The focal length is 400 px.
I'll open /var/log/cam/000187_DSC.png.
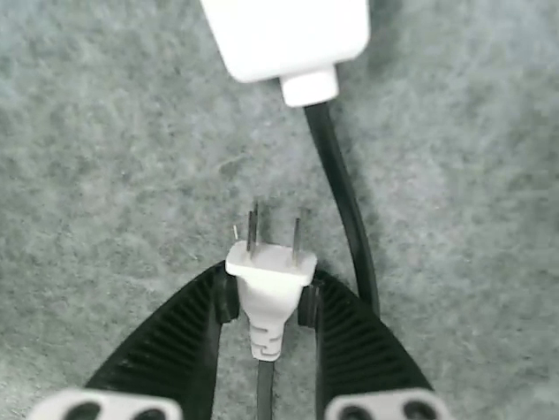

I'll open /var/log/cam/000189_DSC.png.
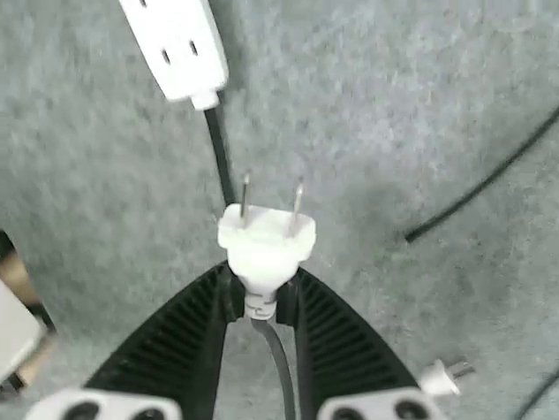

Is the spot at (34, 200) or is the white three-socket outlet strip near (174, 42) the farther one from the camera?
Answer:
spot at (34, 200)
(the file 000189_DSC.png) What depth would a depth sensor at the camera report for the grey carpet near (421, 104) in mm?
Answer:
188
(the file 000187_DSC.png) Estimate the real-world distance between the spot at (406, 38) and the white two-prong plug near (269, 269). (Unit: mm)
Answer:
65
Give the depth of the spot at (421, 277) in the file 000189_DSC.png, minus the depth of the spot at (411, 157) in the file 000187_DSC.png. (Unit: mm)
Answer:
132
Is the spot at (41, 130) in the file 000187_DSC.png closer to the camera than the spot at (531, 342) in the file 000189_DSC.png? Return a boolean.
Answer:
True
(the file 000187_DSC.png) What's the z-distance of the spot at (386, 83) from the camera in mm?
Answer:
92
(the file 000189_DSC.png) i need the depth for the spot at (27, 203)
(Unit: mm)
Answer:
212
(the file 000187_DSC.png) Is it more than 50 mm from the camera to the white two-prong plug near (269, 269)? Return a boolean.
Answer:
True
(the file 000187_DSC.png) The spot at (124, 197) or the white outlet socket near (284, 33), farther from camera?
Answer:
spot at (124, 197)
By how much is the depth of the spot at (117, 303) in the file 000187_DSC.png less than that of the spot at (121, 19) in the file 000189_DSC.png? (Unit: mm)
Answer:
36
